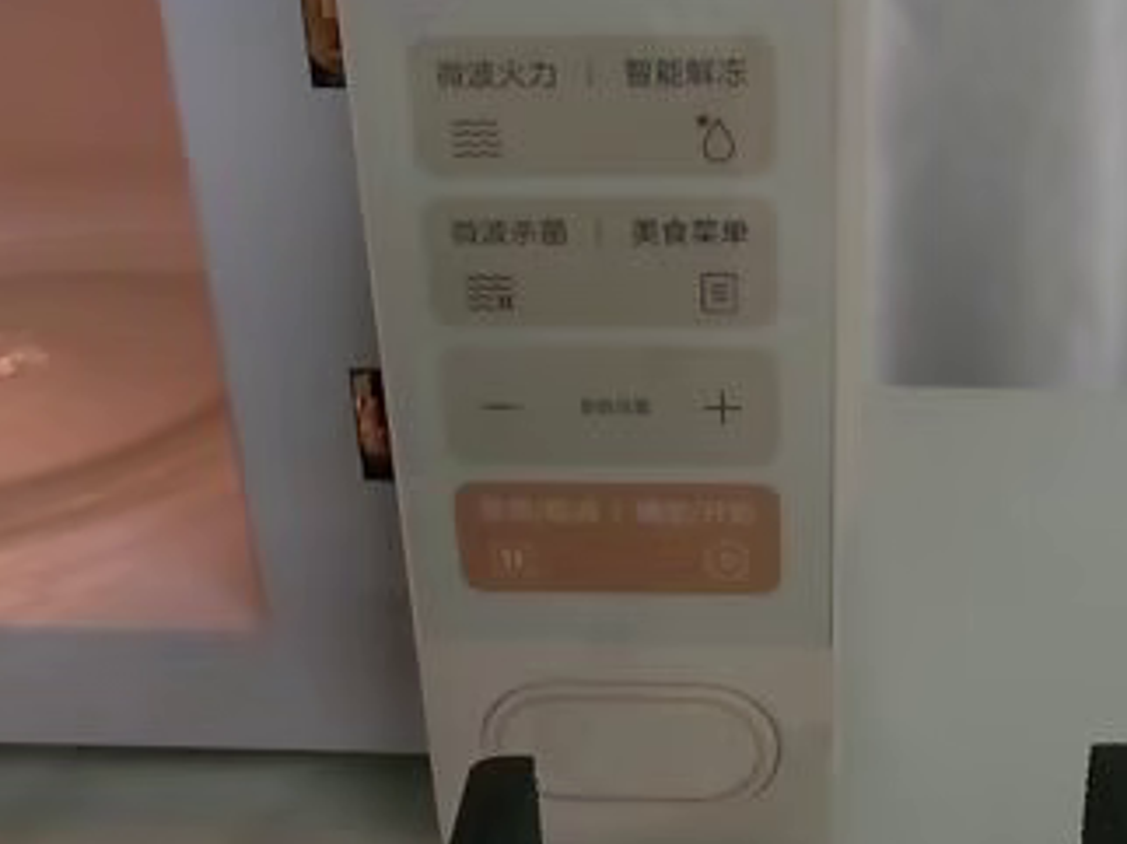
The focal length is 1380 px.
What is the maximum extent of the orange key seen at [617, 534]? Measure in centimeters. 5.8 cm
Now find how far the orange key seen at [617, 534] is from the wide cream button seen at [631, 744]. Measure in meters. 0.047 m
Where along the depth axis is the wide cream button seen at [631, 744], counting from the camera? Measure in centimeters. 26.7 cm
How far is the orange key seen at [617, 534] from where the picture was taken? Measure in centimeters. 24.8 cm
